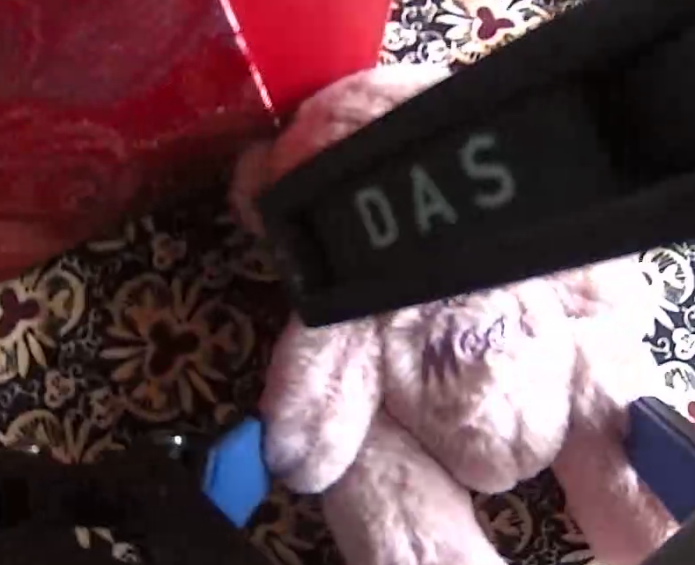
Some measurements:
The spot at pixel (512, 262) appears at a camera distance of 0.064 metres.
From the lens, the spot at pixel (406, 139) is about 0.068 metres away.
Of the spot at pixel (506, 145) and the spot at pixel (549, 380), the lower depth value goes to the spot at pixel (506, 145).
